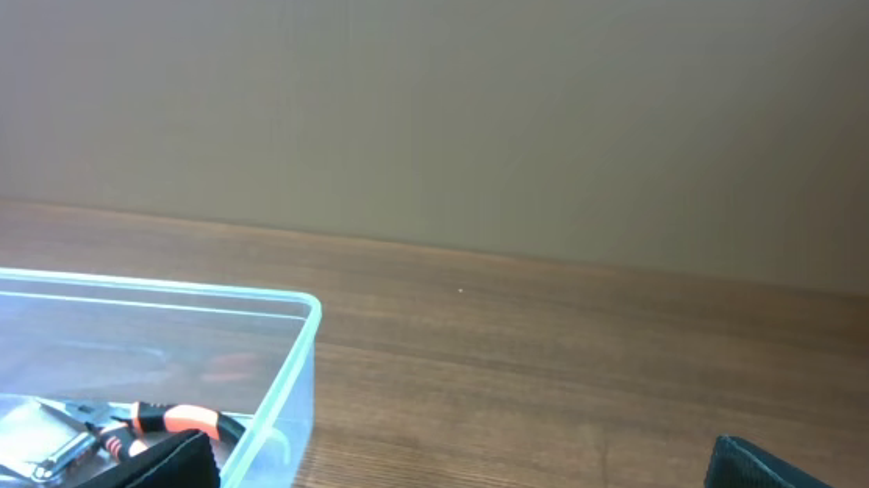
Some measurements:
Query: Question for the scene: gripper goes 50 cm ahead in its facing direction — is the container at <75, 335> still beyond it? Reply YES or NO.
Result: NO
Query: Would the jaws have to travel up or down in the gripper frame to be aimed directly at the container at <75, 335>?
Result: down
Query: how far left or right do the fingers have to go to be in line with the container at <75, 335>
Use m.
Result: 0.262 m to the left
